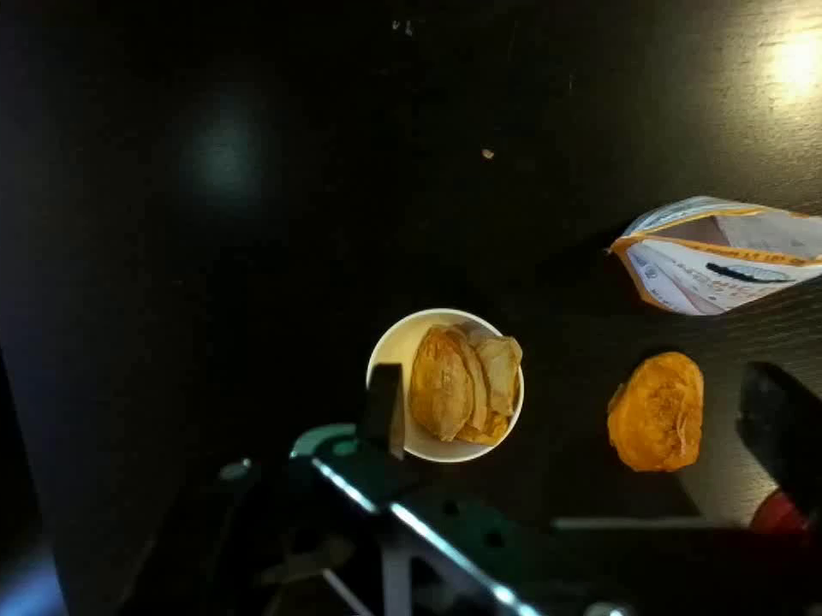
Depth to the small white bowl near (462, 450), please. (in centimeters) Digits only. 46.7
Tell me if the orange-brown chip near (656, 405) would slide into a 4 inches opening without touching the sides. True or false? true
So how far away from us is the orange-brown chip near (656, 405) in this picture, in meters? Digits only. 0.492
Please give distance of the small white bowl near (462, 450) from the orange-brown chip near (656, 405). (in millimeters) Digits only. 156
